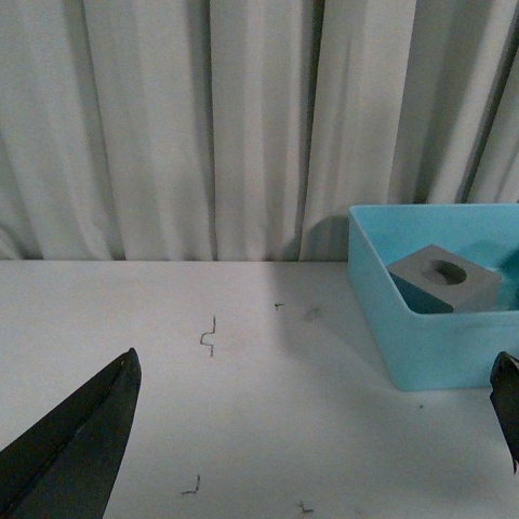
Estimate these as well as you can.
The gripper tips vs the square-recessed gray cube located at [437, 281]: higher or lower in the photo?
In the photo, the gripper tips appear lower than the square-recessed gray cube located at [437, 281].
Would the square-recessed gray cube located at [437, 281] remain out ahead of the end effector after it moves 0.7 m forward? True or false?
False
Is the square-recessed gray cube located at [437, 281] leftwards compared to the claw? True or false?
False
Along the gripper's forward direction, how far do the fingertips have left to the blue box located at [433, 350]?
Looks like 0.226 m.
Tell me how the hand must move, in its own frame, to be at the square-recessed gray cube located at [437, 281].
Go 0.176 m to the right, 0.179 m down and 0.318 m forward.
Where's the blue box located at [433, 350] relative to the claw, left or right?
Easy: right.
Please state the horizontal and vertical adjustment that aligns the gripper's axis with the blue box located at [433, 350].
Aligning the claw with the blue box located at [433, 350] in the gripper frame takes 0.143 m to the right and 0.196 m down.
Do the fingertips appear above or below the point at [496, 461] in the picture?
In the picture, the fingertips are above the point at [496, 461].
